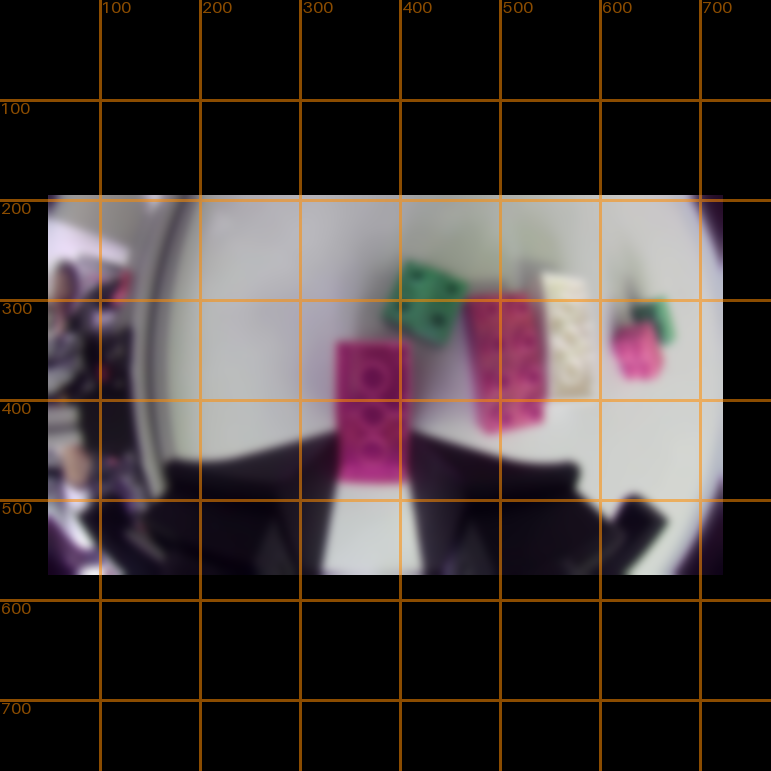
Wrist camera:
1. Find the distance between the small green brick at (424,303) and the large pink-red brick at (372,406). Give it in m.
0.051
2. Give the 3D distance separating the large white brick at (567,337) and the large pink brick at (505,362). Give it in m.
0.039
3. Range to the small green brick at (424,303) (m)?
0.102
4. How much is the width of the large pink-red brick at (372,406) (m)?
0.033
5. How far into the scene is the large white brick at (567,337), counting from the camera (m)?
0.088
